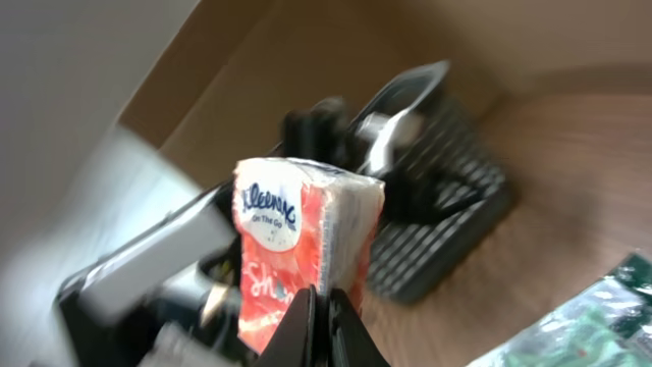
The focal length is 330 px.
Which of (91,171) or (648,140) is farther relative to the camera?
(91,171)

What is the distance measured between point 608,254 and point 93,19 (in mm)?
2419

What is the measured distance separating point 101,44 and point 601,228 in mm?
2368

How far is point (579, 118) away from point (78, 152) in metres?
2.51

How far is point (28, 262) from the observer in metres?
2.24

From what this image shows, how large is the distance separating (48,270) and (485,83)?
2.87 metres

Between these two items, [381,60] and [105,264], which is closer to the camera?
[105,264]

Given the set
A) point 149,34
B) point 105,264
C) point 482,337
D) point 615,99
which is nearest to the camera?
point 105,264

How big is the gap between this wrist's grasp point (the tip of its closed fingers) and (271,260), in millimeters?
28

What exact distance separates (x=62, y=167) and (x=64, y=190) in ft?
0.51

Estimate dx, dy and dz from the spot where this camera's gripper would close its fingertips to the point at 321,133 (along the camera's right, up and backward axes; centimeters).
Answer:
(-0.1, 8.8, -25.8)

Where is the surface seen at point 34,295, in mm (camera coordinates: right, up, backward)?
(-2023, -787, -2294)

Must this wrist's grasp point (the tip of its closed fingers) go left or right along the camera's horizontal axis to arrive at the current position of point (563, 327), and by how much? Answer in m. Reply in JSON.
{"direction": "right", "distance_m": 0.288}

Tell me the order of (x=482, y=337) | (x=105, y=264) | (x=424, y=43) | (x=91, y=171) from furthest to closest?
(x=91, y=171)
(x=424, y=43)
(x=482, y=337)
(x=105, y=264)

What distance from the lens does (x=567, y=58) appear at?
60.1cm

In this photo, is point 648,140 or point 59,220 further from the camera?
point 59,220

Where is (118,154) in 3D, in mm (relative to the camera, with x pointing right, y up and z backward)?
(-1320, 184, -2123)

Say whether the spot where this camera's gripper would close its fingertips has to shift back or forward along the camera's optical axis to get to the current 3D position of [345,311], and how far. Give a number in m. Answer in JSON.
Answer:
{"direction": "back", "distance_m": 0.018}

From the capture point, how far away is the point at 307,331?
6.8 centimetres

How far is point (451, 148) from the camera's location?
570 millimetres

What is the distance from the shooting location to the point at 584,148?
22.11 inches

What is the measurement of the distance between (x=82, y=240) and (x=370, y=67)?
2.36m

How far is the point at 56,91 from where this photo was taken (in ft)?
6.39

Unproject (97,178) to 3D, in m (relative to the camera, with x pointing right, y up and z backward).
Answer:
(-1.483, 0.026, -2.155)

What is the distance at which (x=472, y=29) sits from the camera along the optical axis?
75.6cm

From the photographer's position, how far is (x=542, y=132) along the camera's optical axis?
0.67 m

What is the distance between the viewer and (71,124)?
202.0cm
